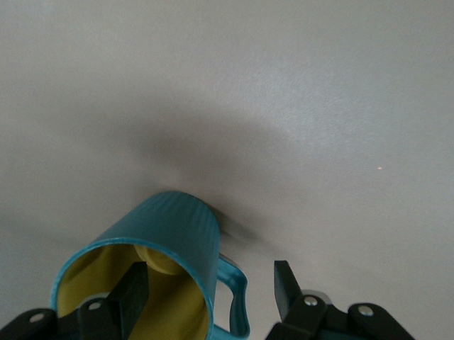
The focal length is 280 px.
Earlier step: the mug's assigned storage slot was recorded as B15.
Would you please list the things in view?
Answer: A mug and black gripper fingers.
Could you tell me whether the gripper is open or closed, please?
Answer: It is open.
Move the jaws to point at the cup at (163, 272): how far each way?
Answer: It needs 4 centimeters left and 3 centimeters down.
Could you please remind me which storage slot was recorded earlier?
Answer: Slot B15.
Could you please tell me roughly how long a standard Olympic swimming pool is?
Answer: A standard Olympic swimming pool is 50 metres long.
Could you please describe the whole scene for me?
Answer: A mug that is blue on the outside and yellow on the inside lies on its side on a plain, pale grey surface. Black gripper fingers with visible screws reach in from the bottom edge, one of them in front of the mug's opening. A soft shadow falls on the surface beyond the mug.
